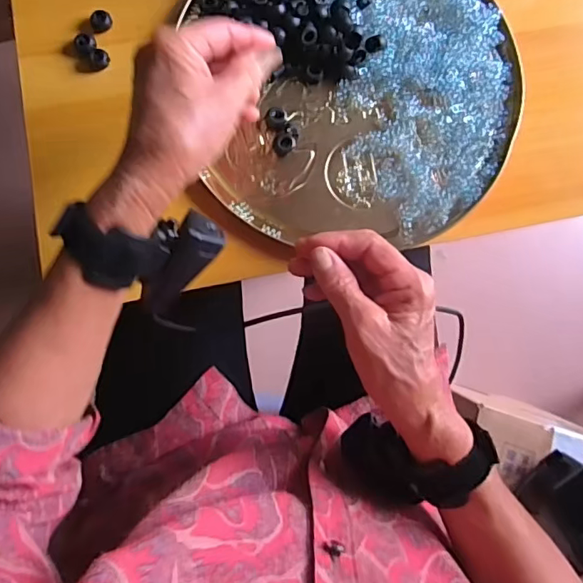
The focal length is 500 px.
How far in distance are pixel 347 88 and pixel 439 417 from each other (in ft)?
0.864

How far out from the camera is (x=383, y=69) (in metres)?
0.402

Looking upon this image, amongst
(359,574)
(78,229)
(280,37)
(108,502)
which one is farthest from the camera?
(108,502)

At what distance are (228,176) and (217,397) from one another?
199 millimetres

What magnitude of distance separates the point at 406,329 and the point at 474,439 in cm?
9.1

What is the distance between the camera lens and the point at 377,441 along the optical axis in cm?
39.3

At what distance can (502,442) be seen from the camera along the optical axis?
65.2 centimetres

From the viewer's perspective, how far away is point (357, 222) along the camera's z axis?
0.419m

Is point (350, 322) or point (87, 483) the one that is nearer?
point (350, 322)

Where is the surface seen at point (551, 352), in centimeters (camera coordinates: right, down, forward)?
(48.3, 9.8, 98.5)

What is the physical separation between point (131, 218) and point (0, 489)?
0.549ft

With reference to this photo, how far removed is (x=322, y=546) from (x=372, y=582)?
0.032m

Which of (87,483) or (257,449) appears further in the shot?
(87,483)

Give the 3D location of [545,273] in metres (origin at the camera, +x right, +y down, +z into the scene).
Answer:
(0.483, -0.046, 0.982)

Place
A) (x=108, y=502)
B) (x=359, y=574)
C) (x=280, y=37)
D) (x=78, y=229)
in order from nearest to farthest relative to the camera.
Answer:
(x=78, y=229) → (x=359, y=574) → (x=280, y=37) → (x=108, y=502)

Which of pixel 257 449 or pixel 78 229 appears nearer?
pixel 78 229

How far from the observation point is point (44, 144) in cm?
40.0

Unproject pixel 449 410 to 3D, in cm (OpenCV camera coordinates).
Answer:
(10.1, 7.1, 34.6)

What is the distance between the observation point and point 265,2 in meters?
0.386

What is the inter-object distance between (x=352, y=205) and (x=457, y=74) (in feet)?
0.472

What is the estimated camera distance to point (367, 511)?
0.377 metres

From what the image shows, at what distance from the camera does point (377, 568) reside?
327 millimetres

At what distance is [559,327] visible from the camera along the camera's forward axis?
3.236ft
